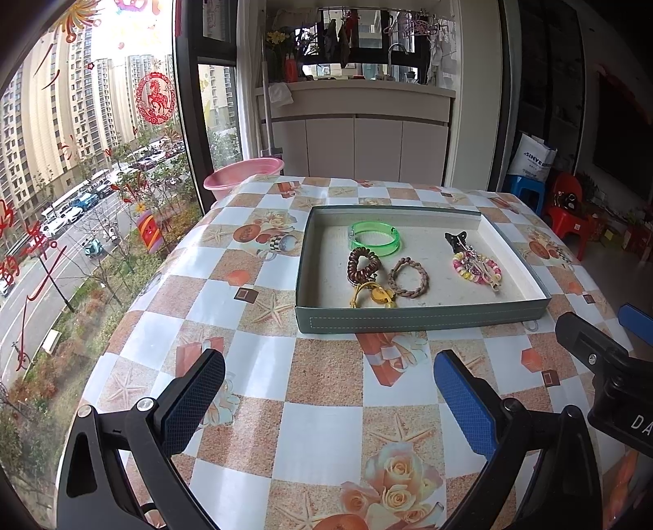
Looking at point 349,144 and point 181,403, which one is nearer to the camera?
point 181,403

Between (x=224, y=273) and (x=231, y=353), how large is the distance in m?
0.120

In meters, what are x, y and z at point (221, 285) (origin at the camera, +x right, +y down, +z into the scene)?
(-0.128, 0.008, 0.281)

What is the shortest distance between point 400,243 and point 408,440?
260 mm

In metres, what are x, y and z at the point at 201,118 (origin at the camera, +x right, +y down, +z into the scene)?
(-0.610, -0.767, 0.905)

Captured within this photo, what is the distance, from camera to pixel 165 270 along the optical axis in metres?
0.298

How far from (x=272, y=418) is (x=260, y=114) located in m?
1.604

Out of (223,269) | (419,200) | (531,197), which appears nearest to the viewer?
(223,269)

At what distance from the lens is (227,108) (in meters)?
1.196

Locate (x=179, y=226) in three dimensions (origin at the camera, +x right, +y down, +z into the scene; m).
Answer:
(-0.695, -0.246, 1.004)

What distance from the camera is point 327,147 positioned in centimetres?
139.0

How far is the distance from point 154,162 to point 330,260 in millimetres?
951

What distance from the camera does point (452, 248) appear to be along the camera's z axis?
0.321 m

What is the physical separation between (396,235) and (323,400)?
0.782 feet

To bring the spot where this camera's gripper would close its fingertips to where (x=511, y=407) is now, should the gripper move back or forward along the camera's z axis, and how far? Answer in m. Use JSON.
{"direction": "back", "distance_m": 0.075}

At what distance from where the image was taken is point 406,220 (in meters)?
0.377

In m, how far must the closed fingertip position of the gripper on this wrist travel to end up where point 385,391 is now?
0.095

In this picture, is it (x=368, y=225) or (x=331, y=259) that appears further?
(x=368, y=225)

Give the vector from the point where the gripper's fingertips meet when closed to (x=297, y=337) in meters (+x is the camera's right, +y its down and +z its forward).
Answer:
(-0.030, 0.021, 0.105)

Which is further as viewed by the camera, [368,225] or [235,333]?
[368,225]

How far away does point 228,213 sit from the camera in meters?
0.419

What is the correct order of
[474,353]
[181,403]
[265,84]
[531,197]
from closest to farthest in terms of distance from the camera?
[181,403], [474,353], [265,84], [531,197]

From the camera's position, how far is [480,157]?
1.165 metres

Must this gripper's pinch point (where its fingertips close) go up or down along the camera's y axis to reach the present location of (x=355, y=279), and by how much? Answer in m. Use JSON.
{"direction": "up", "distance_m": 0.034}

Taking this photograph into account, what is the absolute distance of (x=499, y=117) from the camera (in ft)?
3.189

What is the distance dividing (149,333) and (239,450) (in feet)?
0.526

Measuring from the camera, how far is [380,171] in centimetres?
146.3
